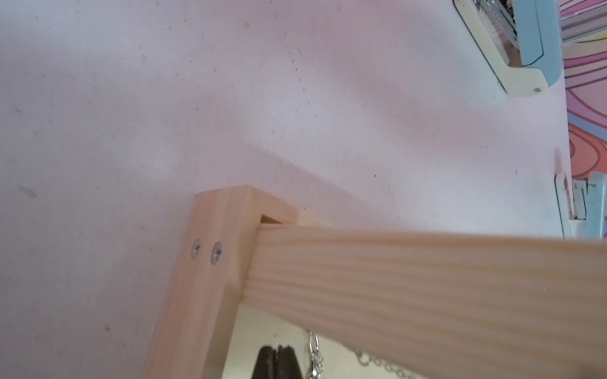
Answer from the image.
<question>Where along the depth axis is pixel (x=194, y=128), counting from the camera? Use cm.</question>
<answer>It's 12.1 cm away.</answer>
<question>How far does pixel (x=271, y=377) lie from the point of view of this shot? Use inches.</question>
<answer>Around 3.2 in.</answer>
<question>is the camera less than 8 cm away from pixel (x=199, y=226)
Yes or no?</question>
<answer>No.</answer>
